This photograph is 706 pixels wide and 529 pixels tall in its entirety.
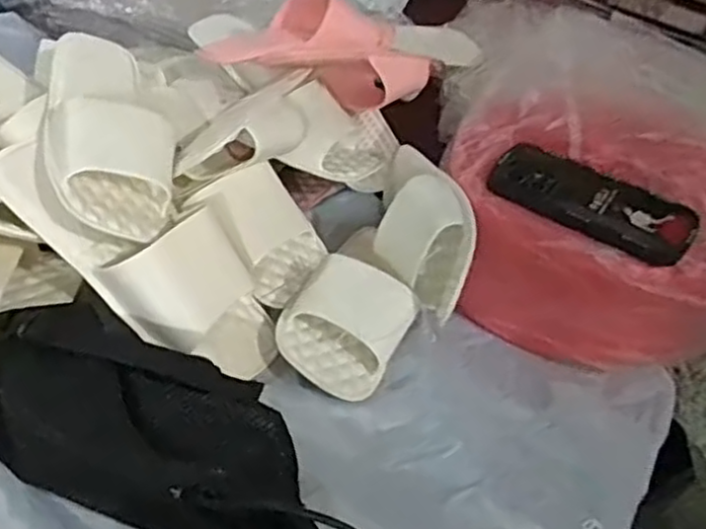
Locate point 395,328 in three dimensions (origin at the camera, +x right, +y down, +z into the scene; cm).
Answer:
(3.4, 5.4, 61.4)

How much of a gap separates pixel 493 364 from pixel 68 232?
0.373 metres

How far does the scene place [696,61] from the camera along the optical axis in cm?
112.5

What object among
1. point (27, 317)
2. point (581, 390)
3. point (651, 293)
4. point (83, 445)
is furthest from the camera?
point (581, 390)

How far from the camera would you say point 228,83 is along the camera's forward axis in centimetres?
85.1

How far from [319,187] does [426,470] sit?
0.342 meters

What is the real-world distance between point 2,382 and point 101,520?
0.115m

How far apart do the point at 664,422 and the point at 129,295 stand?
464mm

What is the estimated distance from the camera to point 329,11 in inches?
30.45

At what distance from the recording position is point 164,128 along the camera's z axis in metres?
0.615

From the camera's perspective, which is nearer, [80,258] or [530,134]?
[80,258]

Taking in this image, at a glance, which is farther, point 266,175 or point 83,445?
point 266,175

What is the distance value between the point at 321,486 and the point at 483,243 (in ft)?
0.824

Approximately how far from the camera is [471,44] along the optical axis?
3.439 feet

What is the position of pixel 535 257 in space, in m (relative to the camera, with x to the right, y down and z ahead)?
(0.146, -0.005, 0.609)

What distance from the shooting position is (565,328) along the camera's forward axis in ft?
2.111

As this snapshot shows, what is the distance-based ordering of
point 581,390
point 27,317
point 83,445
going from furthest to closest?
point 581,390 → point 27,317 → point 83,445

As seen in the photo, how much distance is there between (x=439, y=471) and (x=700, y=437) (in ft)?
0.918

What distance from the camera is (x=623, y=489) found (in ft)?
1.892

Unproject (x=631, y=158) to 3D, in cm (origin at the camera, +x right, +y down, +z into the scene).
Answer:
(24.8, -9.4, 69.1)

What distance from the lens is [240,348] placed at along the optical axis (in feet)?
1.960

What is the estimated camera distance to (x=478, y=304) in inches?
26.47

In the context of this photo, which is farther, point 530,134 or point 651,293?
point 530,134
